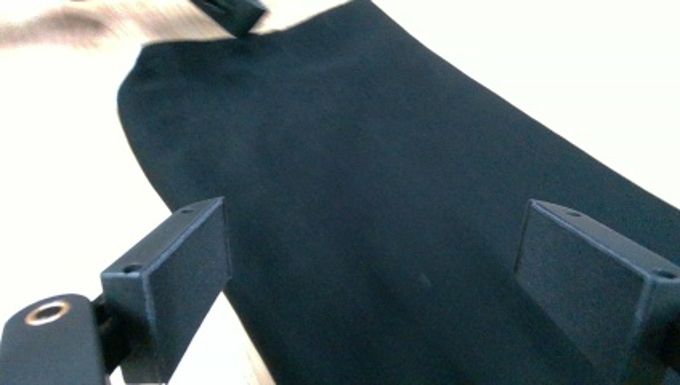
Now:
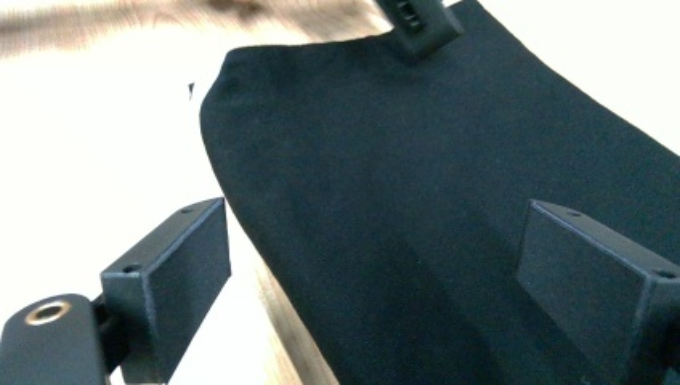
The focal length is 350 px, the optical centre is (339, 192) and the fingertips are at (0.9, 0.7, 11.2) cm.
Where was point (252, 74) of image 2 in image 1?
[167, 66]
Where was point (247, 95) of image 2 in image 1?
[162, 84]
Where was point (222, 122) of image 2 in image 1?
[140, 113]
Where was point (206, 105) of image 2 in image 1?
[123, 91]
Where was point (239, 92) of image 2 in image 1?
[155, 81]
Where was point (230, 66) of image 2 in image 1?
[145, 59]
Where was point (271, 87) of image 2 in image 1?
[185, 77]
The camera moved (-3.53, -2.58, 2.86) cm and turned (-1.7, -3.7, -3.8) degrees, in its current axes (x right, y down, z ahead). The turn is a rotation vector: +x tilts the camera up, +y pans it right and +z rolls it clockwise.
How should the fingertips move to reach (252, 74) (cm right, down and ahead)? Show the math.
Match in image 1: (167, 66)
Lens distortion: small
With the camera's turn undone = (167, 66) rotated by (1.7, 3.7, 3.8) degrees = (201, 48)
Shift in x = 201 - 252 = -51 px
Pixels from centre = 201 - 339 = -138 px
Depth = (focal length * move right - pixels from centre * move ahead) / shift = (350 * (-3.53) - (-138) * 2.86) / (-51) = (-1235.5 - (-394.68)) / (-51) = -840.82 / (-51) = 16.5 cm
Right of the camera = (x - centre x) * depth / focal length = (252 - 339) * 16.5 / 350 = -4.1 cm
Down from the camera = (y - centre y) * depth / focal length = (74 - 192) * 16.5 / 350 = -5.6 cm
From the fingertips = (right, down, depth) - fingertips = (-4.1, -5.6, 16.5) - (0.9, 0.7, 11.2) = (-5.0, -6.3, 5.3) cm
Would closing now pinch that exact spot? no
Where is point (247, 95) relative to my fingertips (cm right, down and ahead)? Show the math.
Match in image 1: (162, 84)
Lens distortion: small
With the camera's turn undone = (162, 84) rotated by (1.7, 3.7, 3.8) degrees = (196, 65)
Shift in x = 196 - 247 = -51 px
Pixels from centre = 196 - 339 = -143 px
Depth = (focal length * move right - pixels from centre * move ahead) / shift = (350 * (-3.53) - (-143) * 2.86) / (-51) = (-1235.5 - (-408.98)) / (-51) = -826.52 / (-51) = 16.2 cm
Right of the camera = (x - centre x) * depth / focal length = (247 - 339) * 16.2 / 350 = -4.3 cm
Down from the camera = (y - centre y) * depth / focal length = (95 - 192) * 16.2 / 350 = -4.5 cm
From the fingertips = (right, down, depth) - fingertips = (-4.3, -4.5, 16.2) - (0.9, 0.7, 11.2) = (-5.2, -5.2, 5.0) cm
Would closing now pinch that exact spot? no
